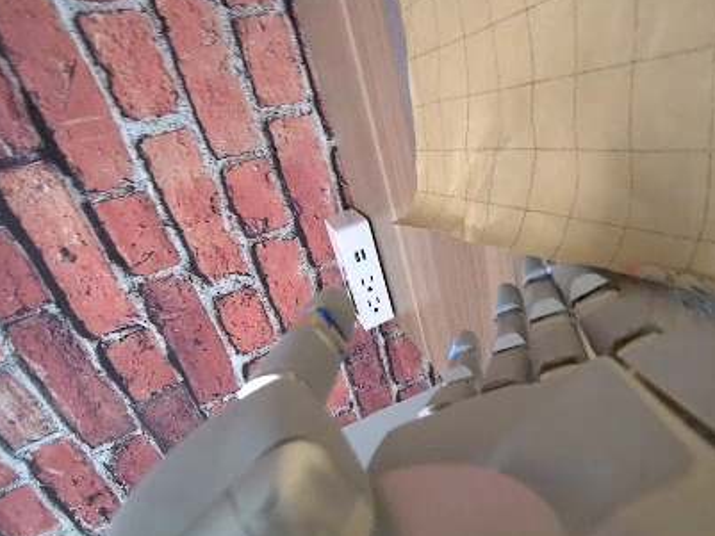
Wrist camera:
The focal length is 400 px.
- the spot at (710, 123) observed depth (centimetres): 10.0
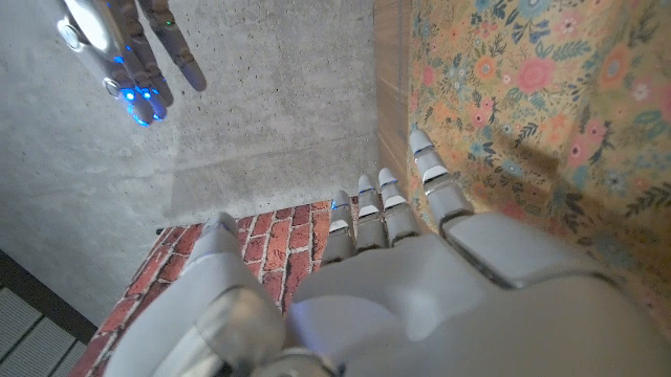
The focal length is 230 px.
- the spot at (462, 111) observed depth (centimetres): 29.7
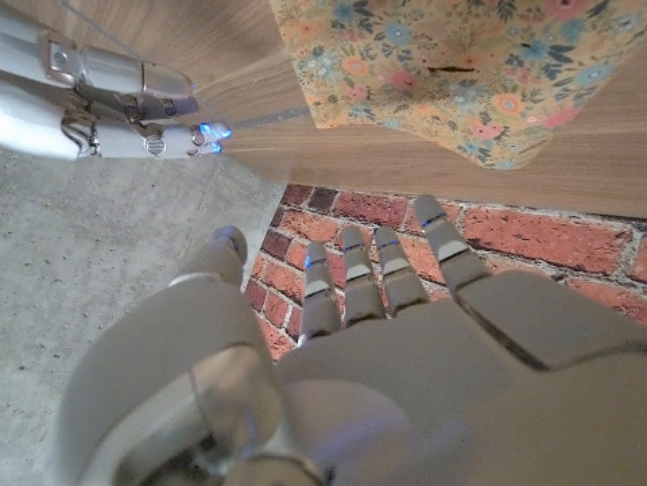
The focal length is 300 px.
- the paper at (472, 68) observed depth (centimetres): 21.0
